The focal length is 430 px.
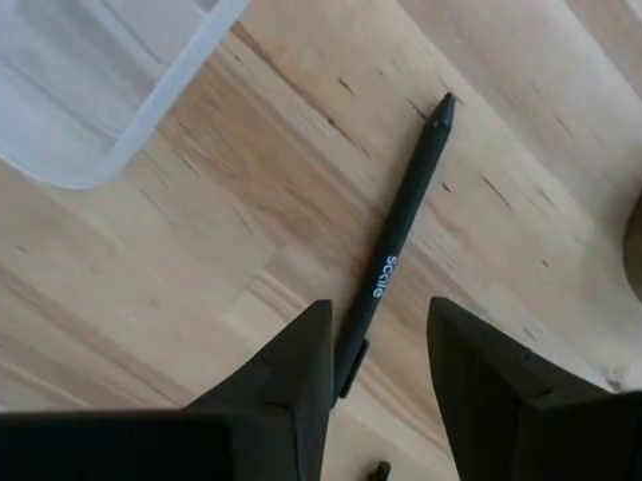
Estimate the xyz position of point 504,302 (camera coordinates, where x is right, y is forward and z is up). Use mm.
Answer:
(82, 188, -28)

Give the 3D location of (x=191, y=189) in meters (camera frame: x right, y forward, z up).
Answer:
(-0.049, 0.165, 0.019)

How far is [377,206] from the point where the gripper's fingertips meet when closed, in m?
0.072

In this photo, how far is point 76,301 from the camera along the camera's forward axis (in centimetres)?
17.3

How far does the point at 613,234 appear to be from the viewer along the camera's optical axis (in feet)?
0.601

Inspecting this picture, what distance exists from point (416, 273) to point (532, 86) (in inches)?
3.42

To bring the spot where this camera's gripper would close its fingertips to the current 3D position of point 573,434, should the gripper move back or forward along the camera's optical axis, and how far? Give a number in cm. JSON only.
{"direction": "back", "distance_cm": 6.1}

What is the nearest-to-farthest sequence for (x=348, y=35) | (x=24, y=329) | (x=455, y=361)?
(x=455, y=361), (x=348, y=35), (x=24, y=329)

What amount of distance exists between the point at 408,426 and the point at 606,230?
0.412ft

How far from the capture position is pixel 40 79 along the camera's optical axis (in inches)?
5.90

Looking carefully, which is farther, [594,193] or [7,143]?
[594,193]

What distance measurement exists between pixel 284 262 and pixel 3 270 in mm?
107

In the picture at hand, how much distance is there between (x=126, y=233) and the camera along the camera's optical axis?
0.168 metres

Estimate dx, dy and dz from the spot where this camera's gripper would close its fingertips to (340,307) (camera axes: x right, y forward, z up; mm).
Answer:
(-6, 74, -10)

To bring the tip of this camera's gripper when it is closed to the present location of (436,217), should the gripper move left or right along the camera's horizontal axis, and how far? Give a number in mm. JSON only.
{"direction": "right", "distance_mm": 33}

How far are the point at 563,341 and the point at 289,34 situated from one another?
7.00 inches

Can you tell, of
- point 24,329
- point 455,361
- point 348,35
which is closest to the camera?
point 455,361

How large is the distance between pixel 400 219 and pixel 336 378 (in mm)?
74

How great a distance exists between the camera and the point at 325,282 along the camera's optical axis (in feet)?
0.588

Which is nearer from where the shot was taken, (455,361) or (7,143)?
(455,361)

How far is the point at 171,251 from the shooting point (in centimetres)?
17.1

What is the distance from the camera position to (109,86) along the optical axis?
0.499ft

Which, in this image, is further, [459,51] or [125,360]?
[125,360]

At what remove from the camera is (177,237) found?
0.557 ft

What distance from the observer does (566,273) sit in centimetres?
18.6

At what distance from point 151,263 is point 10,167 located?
0.059 m

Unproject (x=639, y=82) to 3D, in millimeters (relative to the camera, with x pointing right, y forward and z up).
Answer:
(128, 167, 63)
